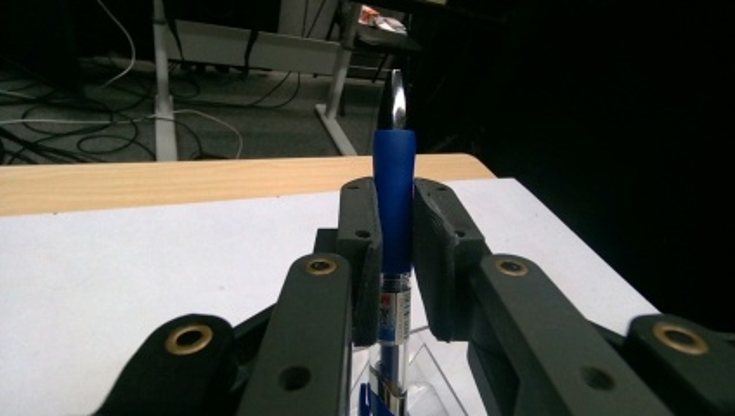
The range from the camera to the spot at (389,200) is 10.2 cm.
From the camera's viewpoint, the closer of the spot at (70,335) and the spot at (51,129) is the spot at (70,335).
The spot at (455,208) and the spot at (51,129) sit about 165.1 cm from each other.
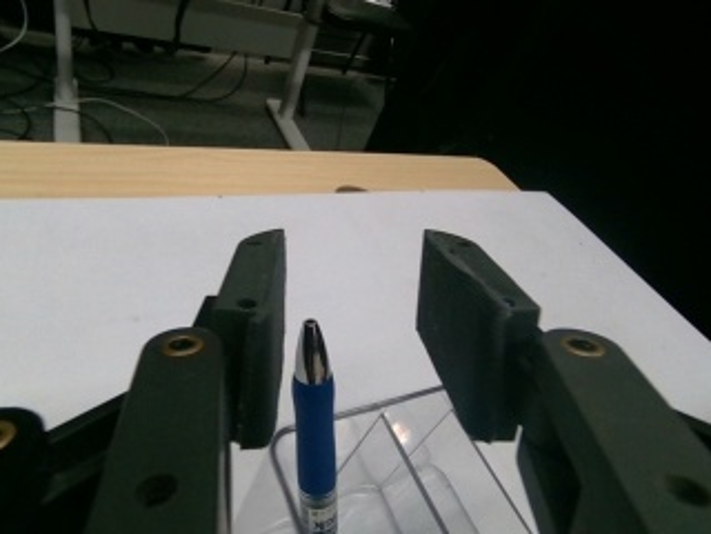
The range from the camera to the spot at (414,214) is 44.1 cm.
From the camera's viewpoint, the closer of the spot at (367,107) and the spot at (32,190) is the spot at (32,190).
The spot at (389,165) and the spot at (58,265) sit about 35.6 cm from each other.
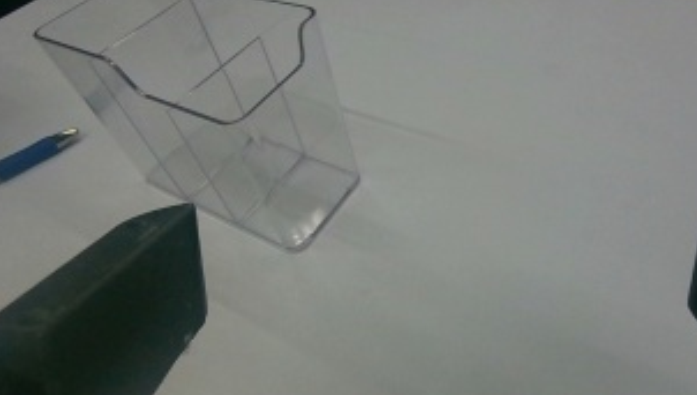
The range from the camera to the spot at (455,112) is 29.7 cm.
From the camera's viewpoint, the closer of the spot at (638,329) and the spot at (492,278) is the spot at (638,329).
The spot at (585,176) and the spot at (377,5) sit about 23.1 cm from each other.
